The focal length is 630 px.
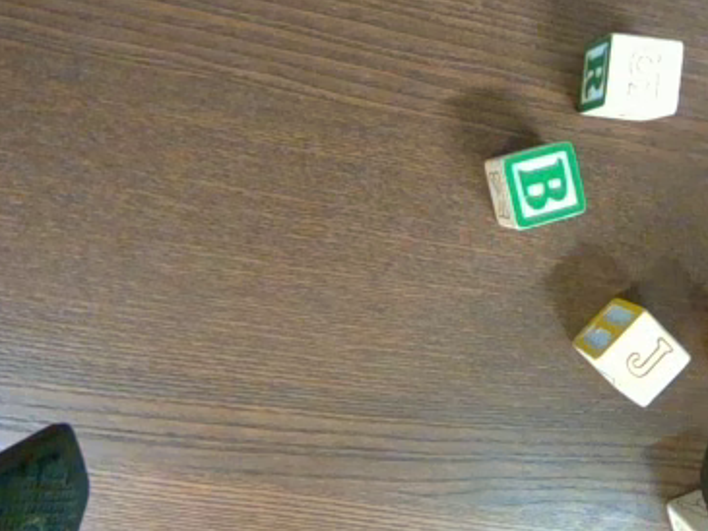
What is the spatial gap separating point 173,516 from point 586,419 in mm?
193

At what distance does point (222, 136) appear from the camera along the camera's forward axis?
0.893 ft

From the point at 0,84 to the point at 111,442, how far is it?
16.0 centimetres

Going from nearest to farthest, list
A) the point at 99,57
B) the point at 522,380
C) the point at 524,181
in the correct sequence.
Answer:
the point at 524,181 < the point at 99,57 < the point at 522,380

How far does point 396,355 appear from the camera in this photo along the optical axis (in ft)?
0.936

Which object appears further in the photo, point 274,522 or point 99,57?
point 274,522

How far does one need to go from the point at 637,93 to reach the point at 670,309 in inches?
4.13

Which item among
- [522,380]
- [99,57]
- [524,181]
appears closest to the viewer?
[524,181]

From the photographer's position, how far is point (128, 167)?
10.76 inches

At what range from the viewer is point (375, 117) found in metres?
0.272

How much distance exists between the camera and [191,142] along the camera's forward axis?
272mm

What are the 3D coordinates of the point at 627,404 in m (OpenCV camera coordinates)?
(0.129, 0.065, 0.290)

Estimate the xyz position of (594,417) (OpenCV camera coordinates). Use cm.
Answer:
(11.3, 7.1, 29.1)

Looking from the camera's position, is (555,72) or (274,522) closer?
(555,72)

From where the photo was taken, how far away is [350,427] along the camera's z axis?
28.9cm

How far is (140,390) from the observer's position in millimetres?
285

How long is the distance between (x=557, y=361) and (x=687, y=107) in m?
0.131

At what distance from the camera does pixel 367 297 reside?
28.2 centimetres

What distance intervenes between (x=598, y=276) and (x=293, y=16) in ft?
0.584

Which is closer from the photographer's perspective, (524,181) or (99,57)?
(524,181)

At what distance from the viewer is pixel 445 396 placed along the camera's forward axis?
0.945 feet

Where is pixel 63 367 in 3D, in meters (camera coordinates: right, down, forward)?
(-0.125, 0.044, 0.283)

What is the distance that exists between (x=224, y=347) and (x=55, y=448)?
0.635 ft
